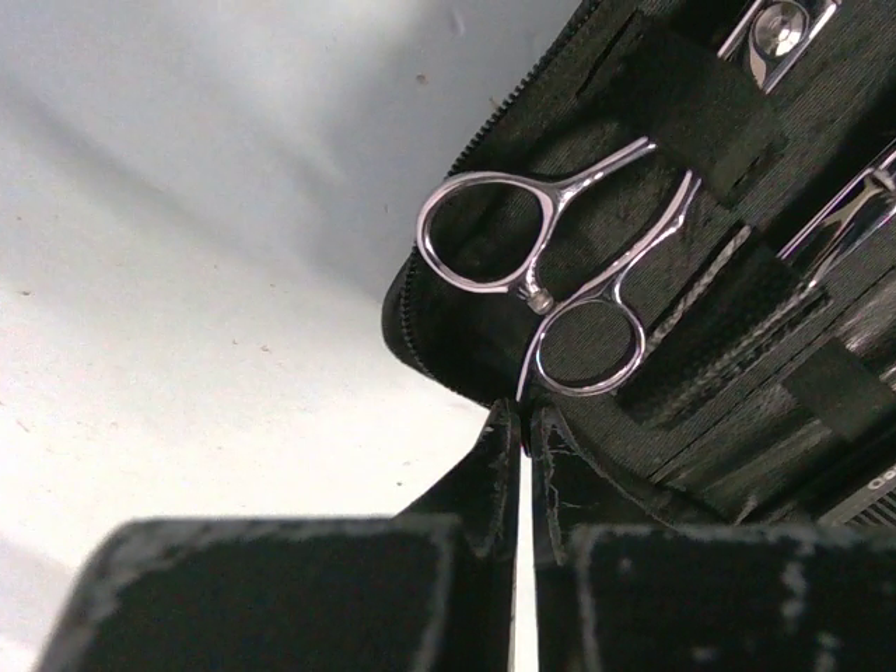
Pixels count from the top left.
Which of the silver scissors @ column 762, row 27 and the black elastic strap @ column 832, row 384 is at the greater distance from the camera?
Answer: The black elastic strap
